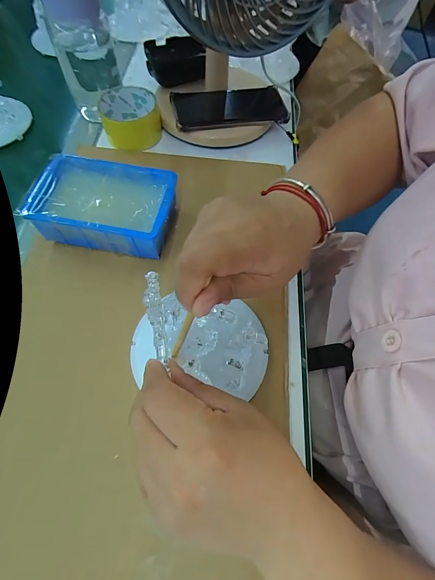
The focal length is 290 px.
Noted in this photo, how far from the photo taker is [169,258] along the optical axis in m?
0.342

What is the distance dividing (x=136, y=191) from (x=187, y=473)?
29.7cm

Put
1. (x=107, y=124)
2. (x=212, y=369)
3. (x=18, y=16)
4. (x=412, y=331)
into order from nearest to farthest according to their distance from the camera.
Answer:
1. (x=412, y=331)
2. (x=212, y=369)
3. (x=107, y=124)
4. (x=18, y=16)

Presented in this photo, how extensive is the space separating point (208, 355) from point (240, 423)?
12.1 centimetres

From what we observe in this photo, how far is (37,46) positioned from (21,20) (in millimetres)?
294

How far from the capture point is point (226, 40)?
31.4 centimetres

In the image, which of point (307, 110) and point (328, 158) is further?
point (307, 110)

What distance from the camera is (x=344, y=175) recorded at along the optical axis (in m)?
0.284

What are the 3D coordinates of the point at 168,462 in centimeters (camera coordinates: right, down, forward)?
(-2.3, 8.2, 13.7)

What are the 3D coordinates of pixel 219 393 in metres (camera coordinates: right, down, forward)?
(0.001, 0.066, 0.184)

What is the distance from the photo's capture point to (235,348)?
273 millimetres

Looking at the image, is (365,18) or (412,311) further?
(365,18)

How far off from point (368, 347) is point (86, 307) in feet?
0.936

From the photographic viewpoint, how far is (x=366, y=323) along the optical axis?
222mm

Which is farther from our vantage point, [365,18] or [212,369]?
[365,18]

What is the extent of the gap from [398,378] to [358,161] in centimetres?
20.5

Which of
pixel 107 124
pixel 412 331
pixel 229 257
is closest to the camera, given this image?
pixel 229 257

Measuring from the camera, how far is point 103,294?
334 millimetres

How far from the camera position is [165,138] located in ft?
1.433

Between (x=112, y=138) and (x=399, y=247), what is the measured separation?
390mm

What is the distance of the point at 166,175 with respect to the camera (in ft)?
1.080

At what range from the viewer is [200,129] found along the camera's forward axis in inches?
16.22

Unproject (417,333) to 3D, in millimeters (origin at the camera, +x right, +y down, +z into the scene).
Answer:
(126, 27, 183)
